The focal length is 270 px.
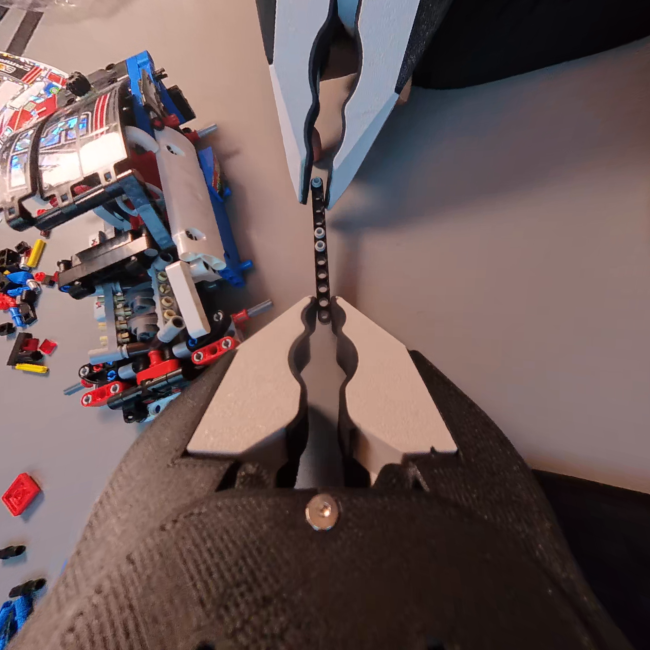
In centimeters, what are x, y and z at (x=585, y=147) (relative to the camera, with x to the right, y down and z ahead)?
(15.6, -10.6, 16.3)

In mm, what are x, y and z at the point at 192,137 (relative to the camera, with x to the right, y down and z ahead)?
(-97, -138, 201)

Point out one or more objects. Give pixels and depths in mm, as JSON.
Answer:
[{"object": "grey table", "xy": [492, 280], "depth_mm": 151}, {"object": "half-built car", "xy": [139, 228], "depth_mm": 140}, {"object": "long black beam", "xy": [320, 259], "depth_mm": 154}]

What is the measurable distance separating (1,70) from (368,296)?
433 mm

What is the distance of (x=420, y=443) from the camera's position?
66 millimetres

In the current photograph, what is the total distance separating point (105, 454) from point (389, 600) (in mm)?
189

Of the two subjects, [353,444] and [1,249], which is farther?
[1,249]

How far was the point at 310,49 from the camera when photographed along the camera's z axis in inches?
5.13

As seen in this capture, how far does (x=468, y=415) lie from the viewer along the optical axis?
7.3 cm

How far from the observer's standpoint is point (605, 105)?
0.168m

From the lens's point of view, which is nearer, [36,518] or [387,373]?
[387,373]

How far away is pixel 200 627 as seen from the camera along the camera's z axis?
3.8cm

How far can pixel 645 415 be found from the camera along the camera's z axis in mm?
122

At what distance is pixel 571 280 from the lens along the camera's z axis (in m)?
0.144

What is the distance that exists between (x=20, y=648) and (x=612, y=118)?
0.304 m

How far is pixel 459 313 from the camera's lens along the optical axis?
0.150 meters

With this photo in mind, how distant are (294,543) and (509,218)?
7.42 inches

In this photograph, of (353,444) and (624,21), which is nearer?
(353,444)
